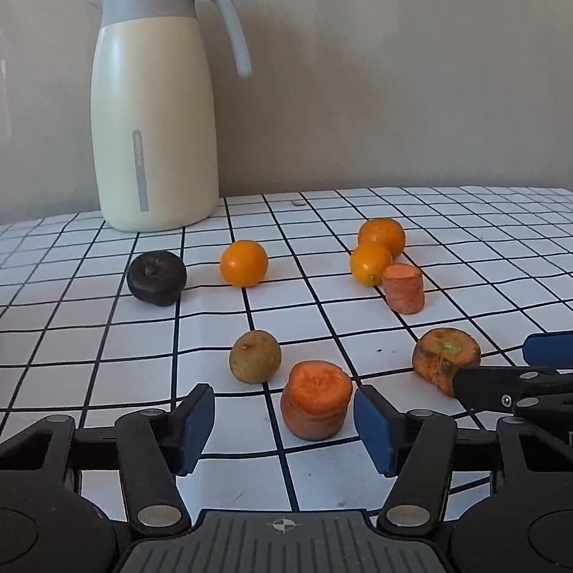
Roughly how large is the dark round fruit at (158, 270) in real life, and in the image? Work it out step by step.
Real span ≈ 3.8 cm
Edge pixels: (149, 303), (164, 251)
Span in pixels = √((164 − 149)² + (303 − 251)²) = 54 px
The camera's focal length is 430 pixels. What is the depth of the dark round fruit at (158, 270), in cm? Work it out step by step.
Depth = focal length × real span / span in pixels = 430 × 3.8 / 54 = 30.3 cm
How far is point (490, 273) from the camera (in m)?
0.324
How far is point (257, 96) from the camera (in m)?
0.489
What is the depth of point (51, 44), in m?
0.406
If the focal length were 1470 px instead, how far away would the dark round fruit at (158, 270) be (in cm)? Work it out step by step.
Depth = focal length × real span / span in pixels = 1470 × 3.8 / 54 = 103.4 cm
